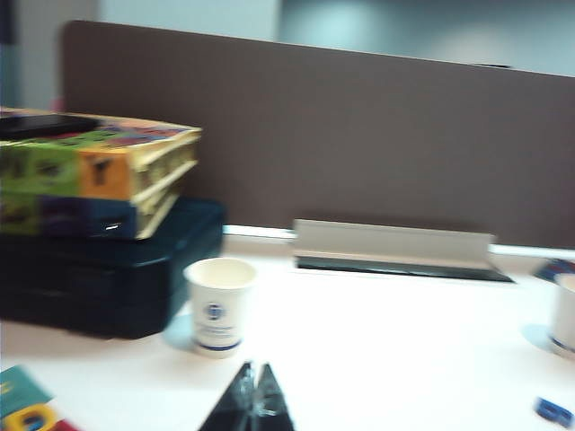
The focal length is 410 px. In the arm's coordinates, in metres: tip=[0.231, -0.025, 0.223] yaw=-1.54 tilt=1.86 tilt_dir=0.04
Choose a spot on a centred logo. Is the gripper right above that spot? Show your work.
Centred logo: at (220, 306)
Going straight down, the gripper lands: below the image
Offset right in the image ≈ -0.056 m
Offset up in the image ≈ 0.284 m
Image right, in the arm's axes = (cos(yaw), sin(yaw)) = (cos(-1.54), sin(-1.54)) = (0.031, -1.000)
Image up, in the arm's axes = (-sin(yaw), cos(yaw)) = (1.000, 0.031)
Move = offset right · image right + offset up · image up = -0.056 · (0.031, -1.000) + 0.284 · (1.000, 0.031) = (0.282, 0.065) m
Target = tip + move = (0.231, -0.025) + (0.282, 0.065) = (0.513, 0.040) m
Distance to move = √(0.282² + 0.065²) = 0.289 m
Lined up (within 0.02 m)? 0.289 ≥ 0.02, so no
